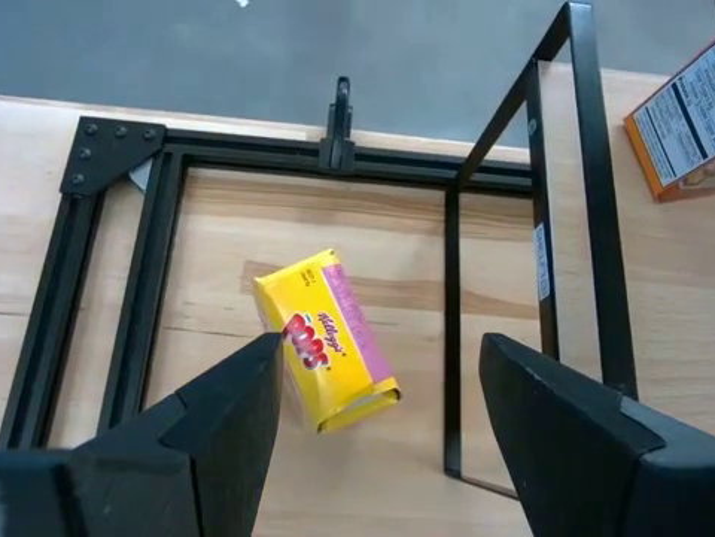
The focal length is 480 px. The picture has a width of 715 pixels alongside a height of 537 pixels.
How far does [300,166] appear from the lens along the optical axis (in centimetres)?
36.6

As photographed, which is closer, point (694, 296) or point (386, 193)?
point (694, 296)

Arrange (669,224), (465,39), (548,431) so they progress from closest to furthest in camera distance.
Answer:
(548,431)
(669,224)
(465,39)

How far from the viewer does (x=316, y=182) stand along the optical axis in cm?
37.2

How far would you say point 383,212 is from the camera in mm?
370

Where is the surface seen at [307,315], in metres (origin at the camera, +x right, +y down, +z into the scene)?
(-0.022, 0.021, 0.211)

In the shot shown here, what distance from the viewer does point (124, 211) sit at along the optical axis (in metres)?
0.348

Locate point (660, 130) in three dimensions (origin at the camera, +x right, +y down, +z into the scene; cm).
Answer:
(12.8, -5.8, 20.6)

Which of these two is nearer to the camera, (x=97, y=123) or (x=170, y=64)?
(x=97, y=123)

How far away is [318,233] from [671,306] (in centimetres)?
22.7

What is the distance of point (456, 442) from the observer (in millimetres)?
322

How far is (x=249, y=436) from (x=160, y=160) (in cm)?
31.7

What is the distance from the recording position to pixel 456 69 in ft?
4.832

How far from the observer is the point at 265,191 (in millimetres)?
366

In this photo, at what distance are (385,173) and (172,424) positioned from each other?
1.058ft

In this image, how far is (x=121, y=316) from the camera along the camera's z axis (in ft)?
1.033

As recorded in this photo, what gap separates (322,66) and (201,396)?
1.484m

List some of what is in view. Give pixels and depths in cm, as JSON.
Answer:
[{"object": "yellow box", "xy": [323, 340], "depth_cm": 20.7}]
